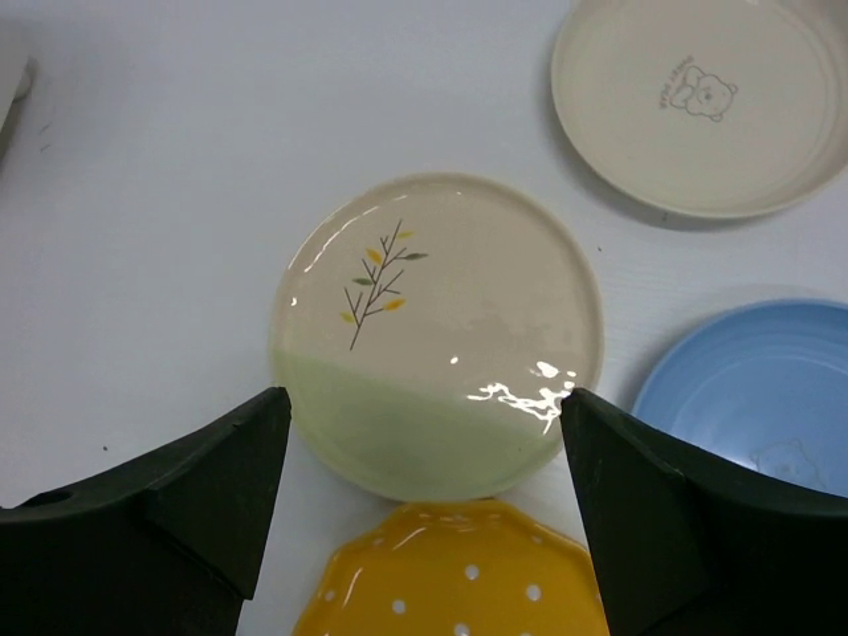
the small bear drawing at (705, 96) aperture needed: 3.4 centimetres
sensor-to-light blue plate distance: 30.1 centimetres
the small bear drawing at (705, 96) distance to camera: 34.5 centimetres
